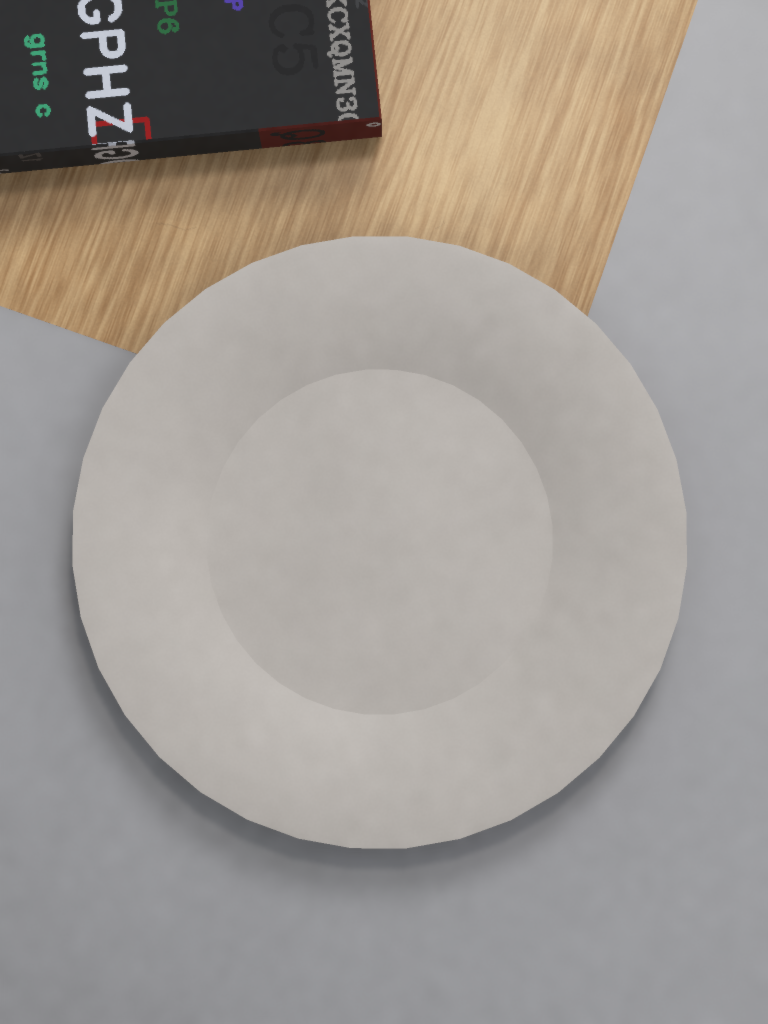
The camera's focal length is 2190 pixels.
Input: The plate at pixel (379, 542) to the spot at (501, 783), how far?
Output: 9.2 cm
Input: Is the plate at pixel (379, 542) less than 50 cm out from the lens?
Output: nope
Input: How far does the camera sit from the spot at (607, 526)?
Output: 74.3 cm
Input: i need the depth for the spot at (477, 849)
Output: 74.3 cm
